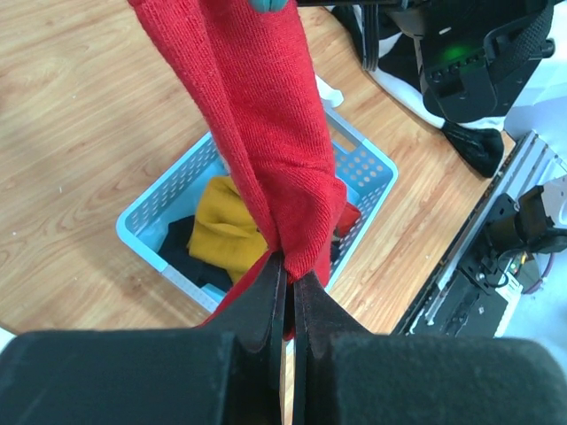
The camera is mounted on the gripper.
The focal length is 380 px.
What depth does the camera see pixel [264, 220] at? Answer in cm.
About 12.3cm
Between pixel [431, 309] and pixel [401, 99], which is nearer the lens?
Pixel [431, 309]
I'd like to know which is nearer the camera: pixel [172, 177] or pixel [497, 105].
Pixel [497, 105]
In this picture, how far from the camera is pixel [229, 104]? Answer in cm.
About 11.4cm
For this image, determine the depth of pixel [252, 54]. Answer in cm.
About 10.7cm
